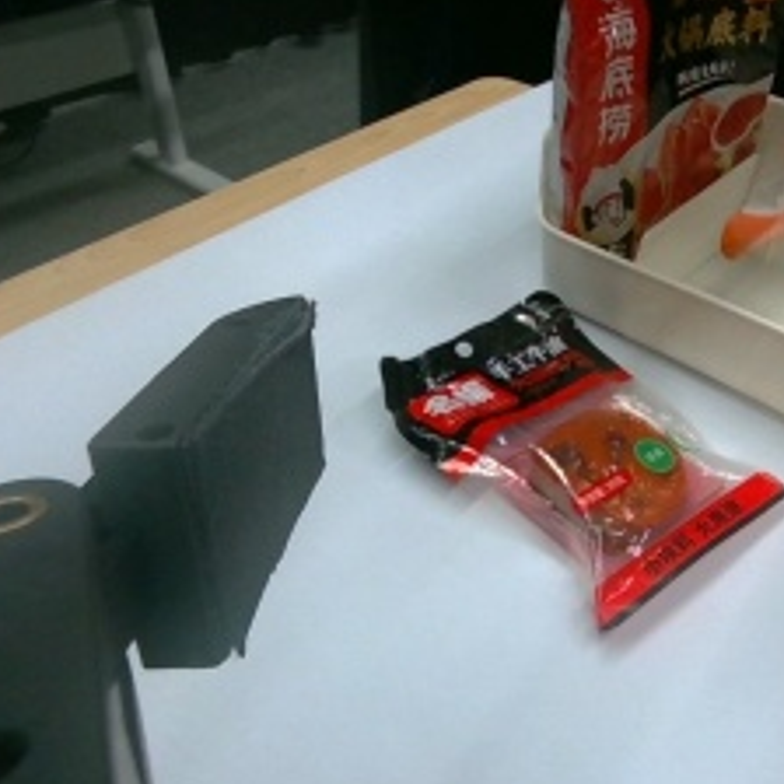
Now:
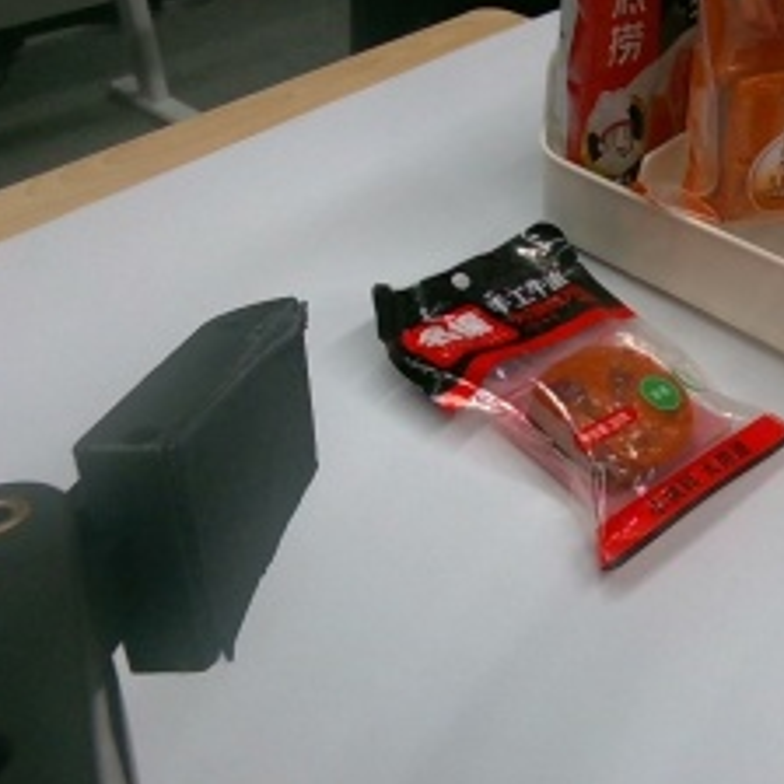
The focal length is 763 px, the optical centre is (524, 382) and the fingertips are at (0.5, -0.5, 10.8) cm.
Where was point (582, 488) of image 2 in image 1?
[581, 549]
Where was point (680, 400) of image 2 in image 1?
[674, 462]
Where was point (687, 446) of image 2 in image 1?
[682, 506]
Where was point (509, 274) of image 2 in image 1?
[510, 341]
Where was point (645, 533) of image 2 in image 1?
[641, 593]
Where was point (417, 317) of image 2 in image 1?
[422, 386]
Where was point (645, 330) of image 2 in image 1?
[642, 393]
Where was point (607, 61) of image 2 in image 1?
[597, 140]
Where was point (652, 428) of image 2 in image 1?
[647, 490]
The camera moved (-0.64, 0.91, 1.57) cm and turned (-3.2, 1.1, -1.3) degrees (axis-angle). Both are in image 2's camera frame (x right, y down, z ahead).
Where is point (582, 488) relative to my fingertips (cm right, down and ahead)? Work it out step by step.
In image 1: (581, 549)
Lens distortion: small
Corrected for the turn = (581, 549) rotated by (3.2, -1.1, 1.3) degrees = (562, 506)
Shift in x = 562 − 582 = -20 px
Pixels from centre = 562 − 524 = 38 px
Depth = (focal length × move right − pixels from centre × move ahead) ÷ shift = (763 × (-0.64) − 38 × 1.57) ÷ (-20) = (-488.32 − 59.66) ÷ (-20) = -547.98 ÷ (-20) = 27.4 cm
Right of the camera = (x − centre x) × depth ÷ focal length = (582 − 524) × 27.4 ÷ 763 = 2.1 cm
Down from the camera = (y − centre y) × depth ÷ focal length = (488 − 382) × 27.4 ÷ 763 = 3.8 cm
Offset = (right, down, depth) − fingertips = (2.1, 3.8, 27.4) − (0.5, -0.5, 10.8) = (1.6, 4.3, 16.6) cm
Between the fingers? no
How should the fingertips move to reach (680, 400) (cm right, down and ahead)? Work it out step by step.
In image 1: (674, 462)
Lens distortion: small
Corrected for the turn = (674, 462) rotated by (3.2, -1.1, 1.3) degrees = (657, 422)
Shift in x = 657 − 680 = -23 px
Pixels from centre = 657 − 524 = 133 px
Depth = (focal length × move right − pixels from centre × move ahead) ÷ shift = (763 × (-0.64) − 133 × 1.57) ÷ (-23) = (-488.32 − 208.81) ÷ (-23) = -697.13 ÷ (-23) = 30.3 cm
Right of the camera = (x − centre x) × depth ÷ focal length = (680 − 524) × 30.3 ÷ 763 = 6.2 cm
Down from the camera = (y − centre y) × depth ÷ focal length = (400 − 382) × 30.3 ÷ 763 = 0.7 cm
Offset = (right, down, depth) − fingertips = (6.2, 0.7, 30.3) − (0.5, -0.5, 10.8) = (5.7, 1.2, 19.5) cm
Between the fingers? no
